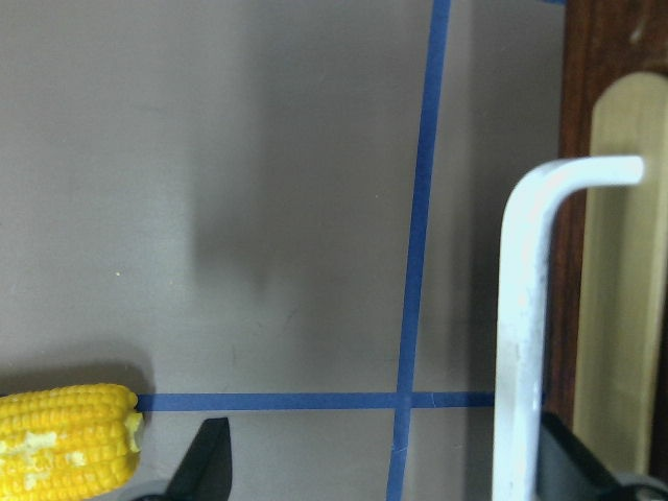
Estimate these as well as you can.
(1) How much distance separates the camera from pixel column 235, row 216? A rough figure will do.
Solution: 26 centimetres
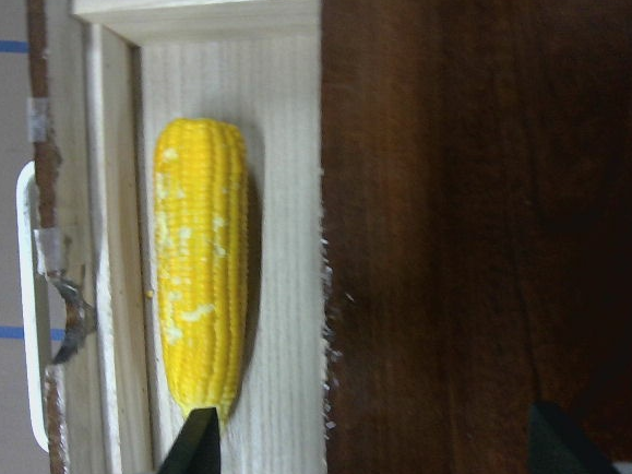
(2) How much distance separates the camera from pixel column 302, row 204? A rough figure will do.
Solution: 31 centimetres
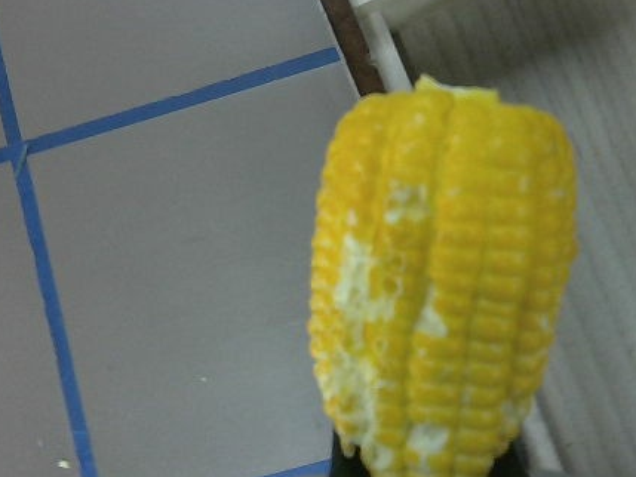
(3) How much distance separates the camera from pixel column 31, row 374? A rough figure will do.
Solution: 44 centimetres
